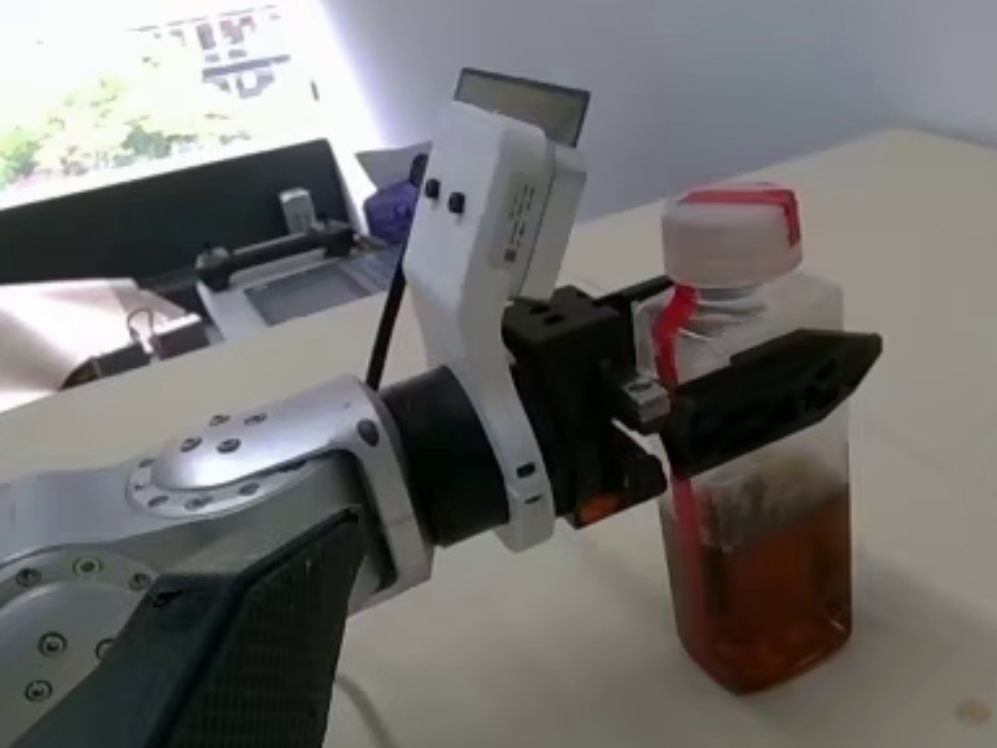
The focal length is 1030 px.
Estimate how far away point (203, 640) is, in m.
0.071
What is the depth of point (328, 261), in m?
1.121
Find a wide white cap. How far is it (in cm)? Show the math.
Position in the image: (730, 235)
Edges: (663, 244), (797, 229)
Apparent size = sqrt((797 - 663)**2 + (244 - 229)**2) = 135 px
Real size ~ 3.4 cm
Depth = focal length * real size / apparent size = 1030 * 3.4 / 135 = 25.9 cm
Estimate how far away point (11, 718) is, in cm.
22.6
